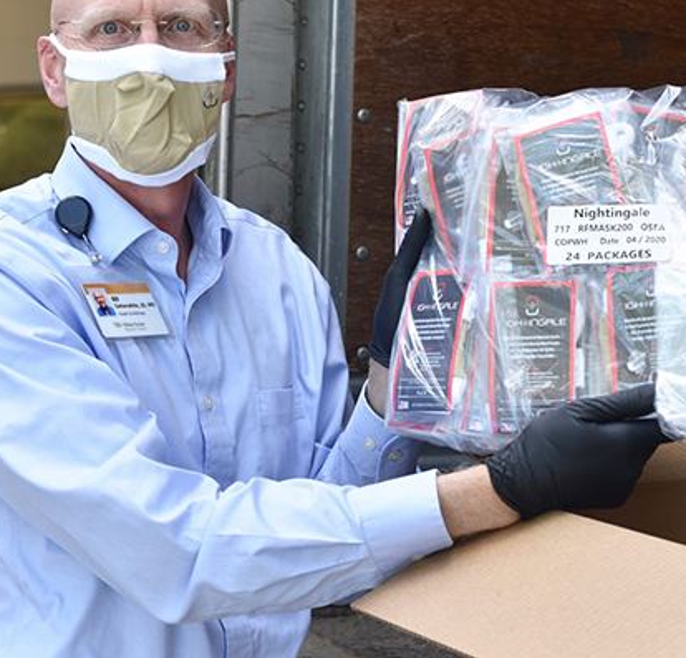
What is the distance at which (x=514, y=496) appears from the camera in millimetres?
1097

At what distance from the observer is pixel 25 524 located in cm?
135

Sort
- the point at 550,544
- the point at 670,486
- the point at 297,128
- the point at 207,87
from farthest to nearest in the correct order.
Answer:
1. the point at 297,128
2. the point at 207,87
3. the point at 670,486
4. the point at 550,544

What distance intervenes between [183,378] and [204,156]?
0.31m

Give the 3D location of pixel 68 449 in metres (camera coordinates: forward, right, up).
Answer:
(1.19, -0.29, -0.13)

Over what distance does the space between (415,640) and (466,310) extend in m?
1.23

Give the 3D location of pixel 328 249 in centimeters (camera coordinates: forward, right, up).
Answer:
(221, -3, 15)

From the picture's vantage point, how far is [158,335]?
142cm

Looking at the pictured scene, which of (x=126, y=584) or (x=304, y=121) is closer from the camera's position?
(x=126, y=584)

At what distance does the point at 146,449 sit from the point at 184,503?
8 cm

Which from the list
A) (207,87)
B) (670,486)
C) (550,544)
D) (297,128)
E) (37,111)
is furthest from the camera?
(37,111)

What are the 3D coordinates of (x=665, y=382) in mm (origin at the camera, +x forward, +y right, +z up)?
(1079, 307, -50)

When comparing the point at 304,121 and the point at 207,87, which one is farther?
the point at 304,121

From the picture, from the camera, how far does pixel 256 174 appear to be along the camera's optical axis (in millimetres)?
2209

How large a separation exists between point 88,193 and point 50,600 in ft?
1.68

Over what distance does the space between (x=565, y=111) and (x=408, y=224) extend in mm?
234

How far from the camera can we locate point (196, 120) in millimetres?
1477

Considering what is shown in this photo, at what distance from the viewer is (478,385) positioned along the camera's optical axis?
3.83ft

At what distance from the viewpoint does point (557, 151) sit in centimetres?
115

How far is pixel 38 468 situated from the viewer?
3.90ft

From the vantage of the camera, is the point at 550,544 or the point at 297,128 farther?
the point at 297,128

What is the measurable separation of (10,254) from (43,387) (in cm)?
20

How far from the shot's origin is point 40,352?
4.03ft
